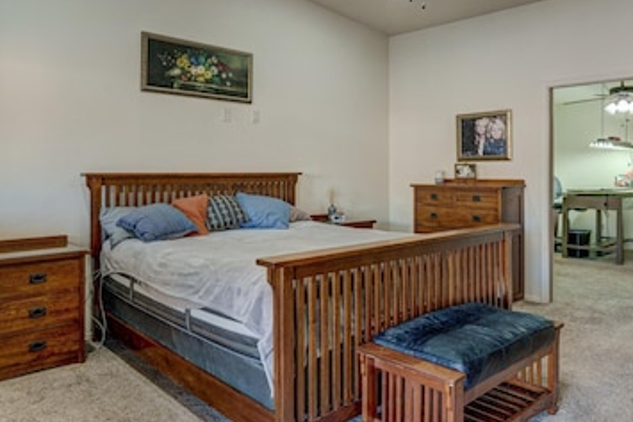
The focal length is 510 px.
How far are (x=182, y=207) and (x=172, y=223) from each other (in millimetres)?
317

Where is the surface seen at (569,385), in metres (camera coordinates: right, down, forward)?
(1.50, 1.03, 3.21)

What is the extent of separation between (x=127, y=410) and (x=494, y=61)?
456 cm

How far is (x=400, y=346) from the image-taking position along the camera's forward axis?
2.40 m

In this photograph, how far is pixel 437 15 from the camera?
17.4ft

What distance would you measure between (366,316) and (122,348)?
210cm

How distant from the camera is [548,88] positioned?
4.87m

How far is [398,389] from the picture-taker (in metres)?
2.39

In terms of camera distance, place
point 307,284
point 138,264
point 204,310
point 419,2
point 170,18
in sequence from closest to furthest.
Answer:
point 307,284, point 204,310, point 138,264, point 170,18, point 419,2

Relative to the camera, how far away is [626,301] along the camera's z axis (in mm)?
5104

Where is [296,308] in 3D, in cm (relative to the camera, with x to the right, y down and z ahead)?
(-9, 41, 221)

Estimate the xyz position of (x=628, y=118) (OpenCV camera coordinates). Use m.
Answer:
(5.07, -1.54, 8.46)

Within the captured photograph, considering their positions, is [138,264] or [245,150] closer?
[138,264]

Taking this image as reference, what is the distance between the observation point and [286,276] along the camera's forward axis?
2111 millimetres

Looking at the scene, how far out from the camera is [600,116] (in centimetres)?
857

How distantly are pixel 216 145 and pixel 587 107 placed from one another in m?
6.87

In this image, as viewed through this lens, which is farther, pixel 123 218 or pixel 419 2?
pixel 419 2

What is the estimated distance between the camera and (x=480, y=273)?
3.24 m

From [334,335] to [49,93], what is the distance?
2724mm

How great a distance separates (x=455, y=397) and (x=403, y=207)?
418 centimetres

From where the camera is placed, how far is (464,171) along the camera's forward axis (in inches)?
216

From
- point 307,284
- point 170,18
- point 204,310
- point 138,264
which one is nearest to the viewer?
point 307,284

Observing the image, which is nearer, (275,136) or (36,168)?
(36,168)
